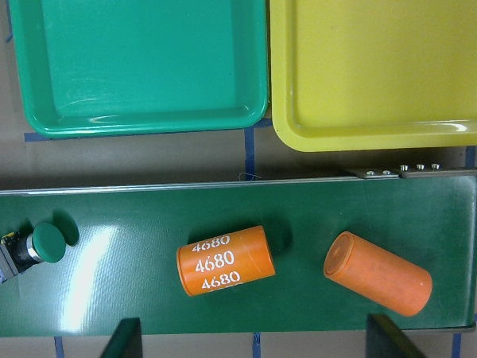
Right now, the orange plastic cylinder near [358, 264] is 18 cm from the gripper tips.
To bring the tool in line with the green button near [48, 242], nudge it left.
Along the tool axis, the green button near [48, 242] sits beyond the tool tip by 18 cm.
